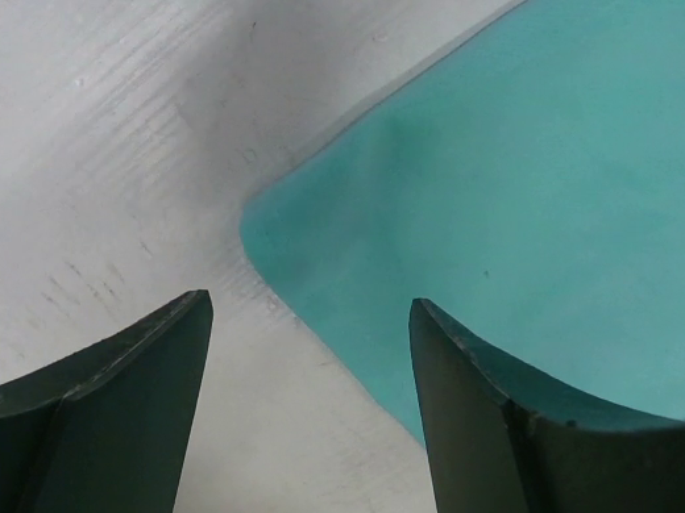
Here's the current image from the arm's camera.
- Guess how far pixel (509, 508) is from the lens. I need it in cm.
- 6.9 cm
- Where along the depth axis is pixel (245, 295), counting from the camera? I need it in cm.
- 19.7 cm
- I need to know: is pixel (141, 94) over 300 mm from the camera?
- no
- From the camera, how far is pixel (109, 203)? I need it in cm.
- 17.5 cm
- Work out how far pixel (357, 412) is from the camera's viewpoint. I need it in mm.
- 229 mm
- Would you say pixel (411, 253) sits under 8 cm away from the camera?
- no
